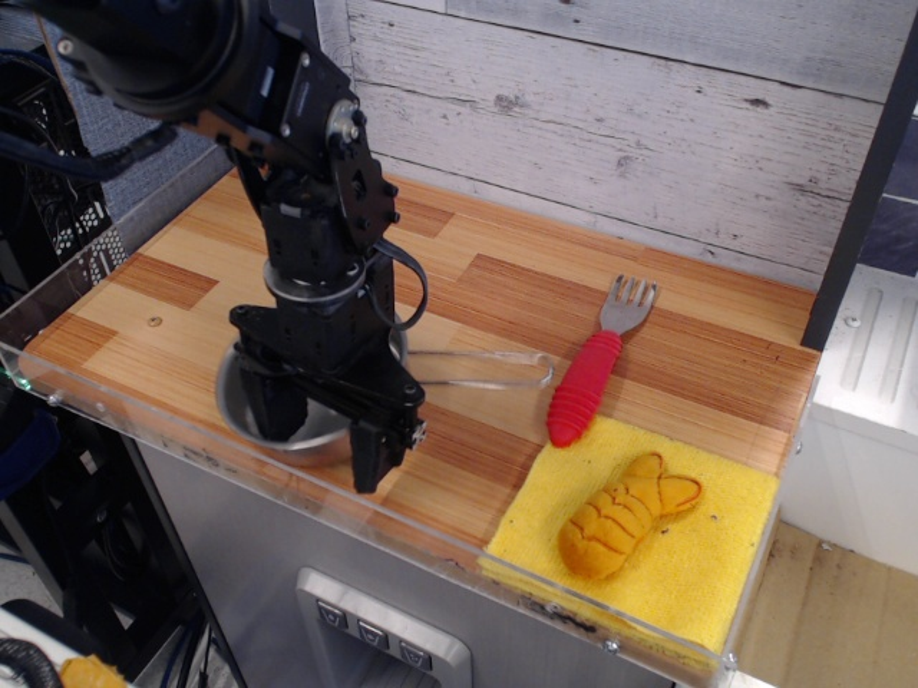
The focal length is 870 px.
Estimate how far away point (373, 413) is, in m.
0.367
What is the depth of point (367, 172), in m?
0.316
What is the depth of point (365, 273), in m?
0.352
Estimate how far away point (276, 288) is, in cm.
33.3
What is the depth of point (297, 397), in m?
0.420
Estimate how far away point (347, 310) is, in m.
0.352
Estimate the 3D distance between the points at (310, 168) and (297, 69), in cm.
3.3
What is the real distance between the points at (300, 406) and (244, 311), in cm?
5.8
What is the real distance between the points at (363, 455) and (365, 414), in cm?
1.8
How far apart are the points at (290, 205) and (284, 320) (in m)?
0.058
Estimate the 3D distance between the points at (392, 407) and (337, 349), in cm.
3.4
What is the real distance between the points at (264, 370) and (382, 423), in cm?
6.5
